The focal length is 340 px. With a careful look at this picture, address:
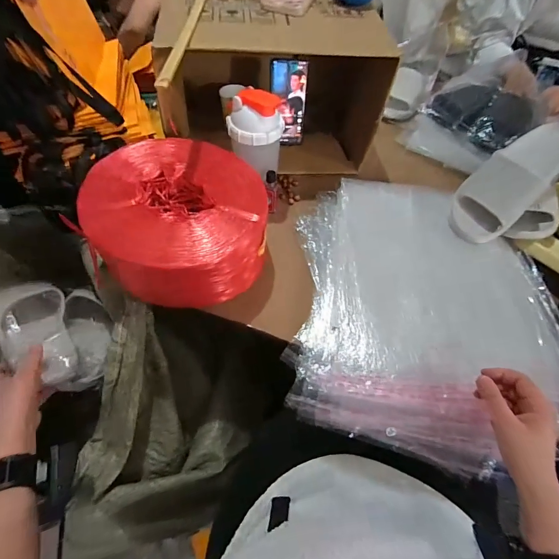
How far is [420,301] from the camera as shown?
55.9 centimetres

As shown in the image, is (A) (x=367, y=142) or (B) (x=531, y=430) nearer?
(B) (x=531, y=430)

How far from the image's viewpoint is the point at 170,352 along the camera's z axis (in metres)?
0.699

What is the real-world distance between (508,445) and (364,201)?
1.428 feet

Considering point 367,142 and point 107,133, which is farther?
point 367,142

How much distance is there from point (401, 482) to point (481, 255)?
1.352ft

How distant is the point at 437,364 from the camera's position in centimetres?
50.1

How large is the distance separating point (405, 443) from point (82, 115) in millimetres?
763

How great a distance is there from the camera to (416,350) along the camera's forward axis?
502 millimetres

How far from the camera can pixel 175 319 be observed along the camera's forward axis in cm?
70.7

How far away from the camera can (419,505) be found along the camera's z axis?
0.477 metres

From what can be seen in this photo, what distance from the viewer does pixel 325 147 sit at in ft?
2.616

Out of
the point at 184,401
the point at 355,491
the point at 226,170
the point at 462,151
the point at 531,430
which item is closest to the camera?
the point at 531,430

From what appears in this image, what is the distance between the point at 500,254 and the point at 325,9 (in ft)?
1.872

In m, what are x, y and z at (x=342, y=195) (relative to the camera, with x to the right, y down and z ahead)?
(0.122, -0.163, 0.658)

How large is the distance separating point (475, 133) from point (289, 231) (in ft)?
1.895

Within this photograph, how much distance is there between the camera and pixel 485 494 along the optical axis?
1.590ft

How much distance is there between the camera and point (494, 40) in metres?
1.108

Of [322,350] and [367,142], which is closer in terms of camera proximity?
[322,350]

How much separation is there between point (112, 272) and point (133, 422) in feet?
0.805

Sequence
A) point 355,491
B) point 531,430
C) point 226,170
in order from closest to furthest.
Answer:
point 531,430 < point 355,491 < point 226,170

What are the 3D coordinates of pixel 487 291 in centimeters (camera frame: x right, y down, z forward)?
(35.5, 2.1, 57.7)

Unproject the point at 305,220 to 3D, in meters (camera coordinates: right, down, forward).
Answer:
(0.051, -0.115, 0.667)
